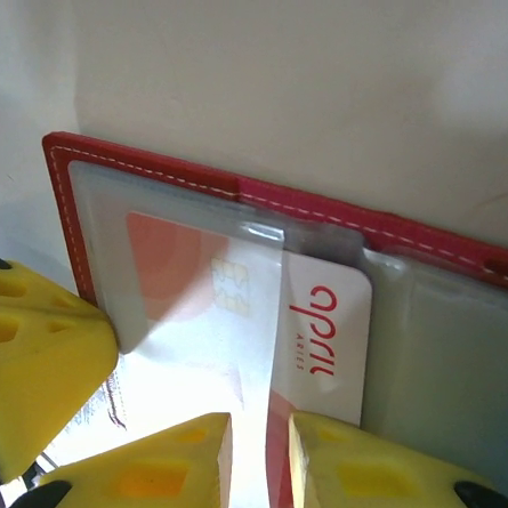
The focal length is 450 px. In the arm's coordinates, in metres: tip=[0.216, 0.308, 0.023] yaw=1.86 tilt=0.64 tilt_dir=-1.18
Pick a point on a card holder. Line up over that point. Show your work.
Card holder: pixel (496, 371)
Going straight down, the gripper lands at: (278, 417)
Gap right in the image ~ 0.036 m
Gap up in the image ~ 0.031 m
Image right, in the arm's axes = (cos(yaw), sin(yaw)) = (cos(1.86), sin(1.86)) = (-0.285, 0.958)
Image up, in the arm's axes = (-sin(yaw), cos(yaw)) = (-0.958, -0.285)
Move = gap right * image right + gap up * image up = 0.036 * (-0.285, 0.958) + 0.031 * (-0.958, -0.285) = (-0.040, 0.026) m
Target = tip + move = (0.216, 0.308) + (-0.040, 0.026) = (0.176, 0.334) m
Distance to move = sqrt((-0.040)**2 + 0.026**2) = 0.048 m
Lined up already (within 0.02 m)? 0.048 >= 0.02, so no
